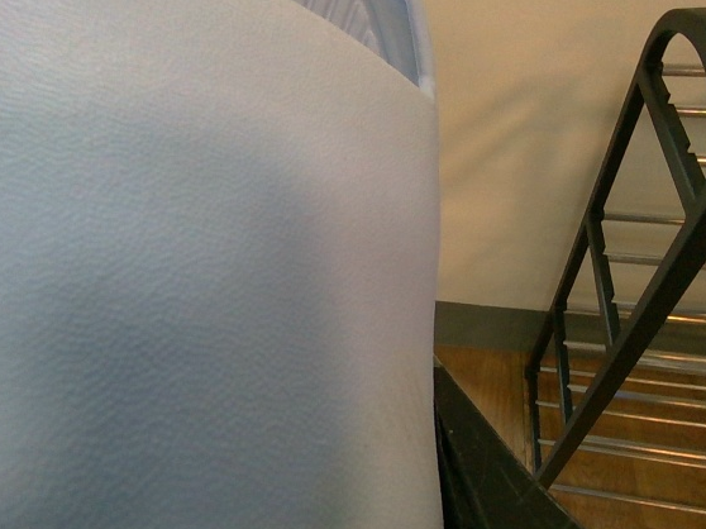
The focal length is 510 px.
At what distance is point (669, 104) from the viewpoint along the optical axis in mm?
340

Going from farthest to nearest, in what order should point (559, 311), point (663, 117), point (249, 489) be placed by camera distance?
point (559, 311), point (663, 117), point (249, 489)

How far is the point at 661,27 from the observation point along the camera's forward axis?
13.28 inches

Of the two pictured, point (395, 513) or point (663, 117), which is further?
point (663, 117)

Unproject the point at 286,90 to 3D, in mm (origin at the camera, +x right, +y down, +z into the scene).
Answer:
(-8, -22, 64)

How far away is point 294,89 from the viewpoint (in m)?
0.06

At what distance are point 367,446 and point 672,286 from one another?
311mm

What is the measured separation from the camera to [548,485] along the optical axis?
0.56 meters

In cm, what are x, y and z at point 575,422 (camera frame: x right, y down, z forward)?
(19.2, 13.6, 43.7)

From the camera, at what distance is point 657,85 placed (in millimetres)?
351

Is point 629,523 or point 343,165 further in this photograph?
point 629,523

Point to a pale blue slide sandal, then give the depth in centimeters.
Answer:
(189,279), 5.7 centimeters

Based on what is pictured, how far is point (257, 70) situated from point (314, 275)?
0.03 m

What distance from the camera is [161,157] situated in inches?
2.29

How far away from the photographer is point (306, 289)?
6.2cm

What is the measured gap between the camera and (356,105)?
0.224 feet

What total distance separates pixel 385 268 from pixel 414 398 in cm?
2.0
